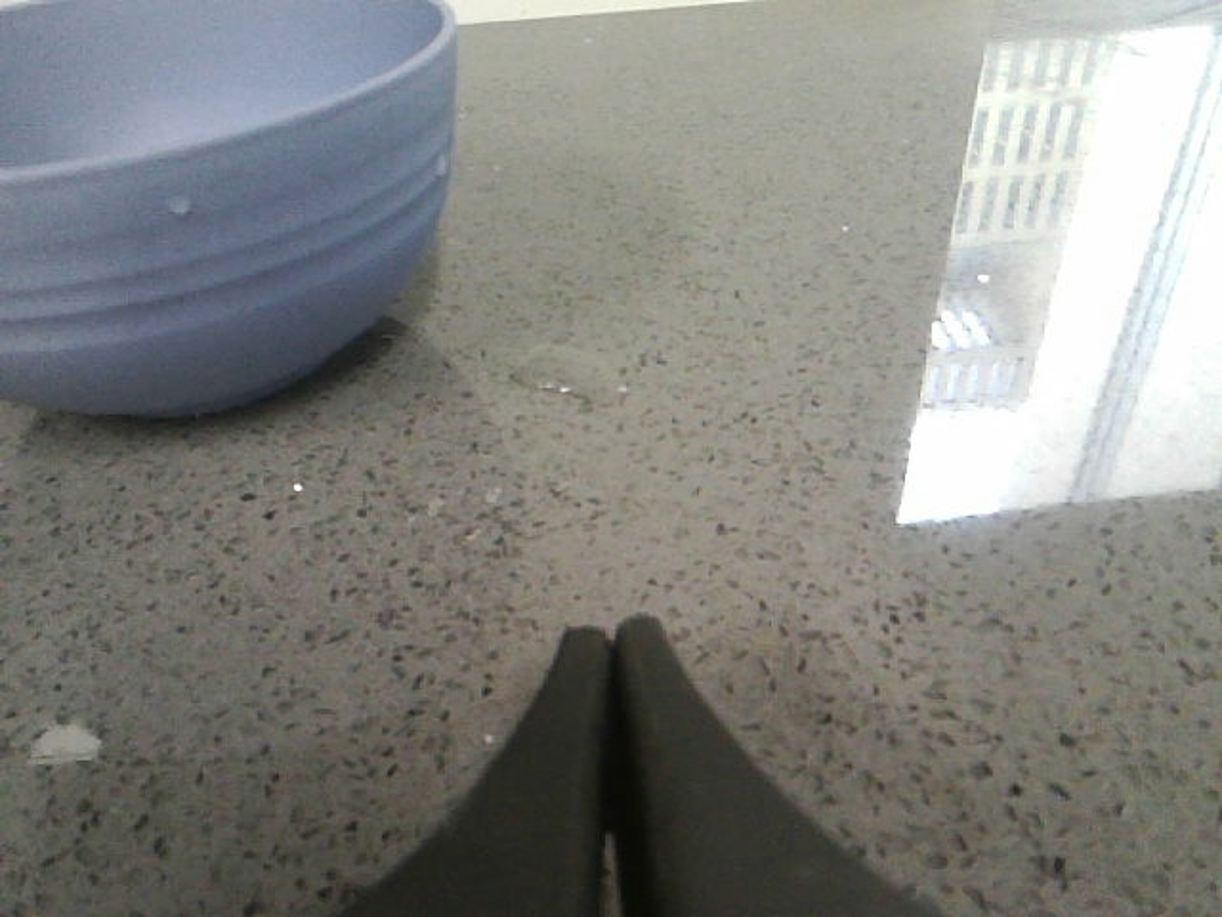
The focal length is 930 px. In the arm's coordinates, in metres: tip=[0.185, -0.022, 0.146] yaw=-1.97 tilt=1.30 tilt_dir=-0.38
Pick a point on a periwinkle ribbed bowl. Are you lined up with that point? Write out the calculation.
Periwinkle ribbed bowl: at (201, 201)
Where the gripper would land if it went straight down: (640, 832)
Error right in the image ≈ -0.066 m
Error up in the image ≈ 0.080 m
Image right, in the arm's axes = (cos(yaw), sin(yaw)) = (cos(-1.97), sin(-1.97)) = (-0.389, -0.921)
Image up, in the arm's axes = (-sin(yaw), cos(yaw)) = (0.921, -0.389)
Move = error right × image right + error up × image up = -0.066 × (-0.389, -0.921) + 0.080 × (0.921, -0.389) = (0.099, 0.030) m
Goal = tip + move = (0.185, -0.022) + (0.099, 0.030) = (0.284, 0.008) m
Distance to move = √(0.099² + 0.030²) = 0.103 m
Lined up (within 0.02 m)? 0.103 ≥ 0.02, so no
